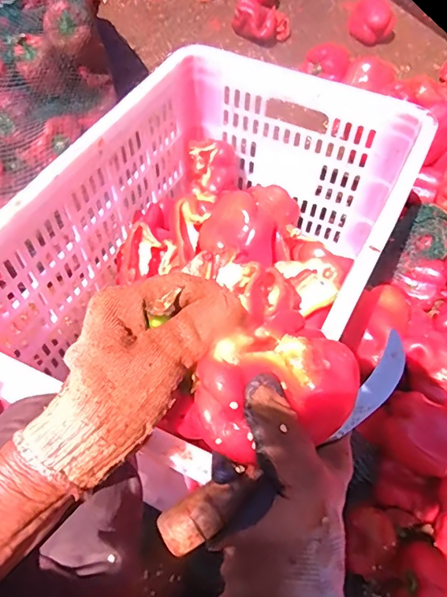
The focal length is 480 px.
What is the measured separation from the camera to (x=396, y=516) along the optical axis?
64.7cm

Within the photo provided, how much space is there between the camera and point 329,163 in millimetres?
710

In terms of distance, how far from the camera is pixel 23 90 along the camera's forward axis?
710mm

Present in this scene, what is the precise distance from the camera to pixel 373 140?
25.52 inches

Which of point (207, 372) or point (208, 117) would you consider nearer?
point (207, 372)

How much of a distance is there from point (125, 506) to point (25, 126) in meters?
0.608

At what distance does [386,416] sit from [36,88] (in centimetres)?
68.6

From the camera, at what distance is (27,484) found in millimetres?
230

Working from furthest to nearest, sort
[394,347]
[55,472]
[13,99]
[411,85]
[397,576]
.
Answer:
[411,85] > [13,99] > [397,576] > [394,347] > [55,472]

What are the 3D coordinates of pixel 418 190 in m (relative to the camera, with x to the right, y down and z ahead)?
(0.349, -0.194, 0.867)

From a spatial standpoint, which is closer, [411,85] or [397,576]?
[397,576]

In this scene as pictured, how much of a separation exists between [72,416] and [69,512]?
0.073 m

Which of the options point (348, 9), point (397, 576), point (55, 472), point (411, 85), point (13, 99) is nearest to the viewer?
point (55, 472)

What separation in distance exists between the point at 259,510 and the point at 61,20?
0.824m

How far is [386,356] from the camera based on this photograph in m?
0.296

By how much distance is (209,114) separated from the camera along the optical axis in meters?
0.721

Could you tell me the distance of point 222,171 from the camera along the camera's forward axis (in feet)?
2.421

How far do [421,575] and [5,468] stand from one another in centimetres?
57.4

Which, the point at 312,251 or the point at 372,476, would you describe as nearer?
the point at 372,476

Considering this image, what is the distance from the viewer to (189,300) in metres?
0.263

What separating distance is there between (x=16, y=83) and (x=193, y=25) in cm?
62.2

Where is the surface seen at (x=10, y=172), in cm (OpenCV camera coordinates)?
(-30.8, -18.3, 68.6)

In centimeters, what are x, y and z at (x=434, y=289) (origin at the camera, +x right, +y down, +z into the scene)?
(33.8, -1.5, 77.5)
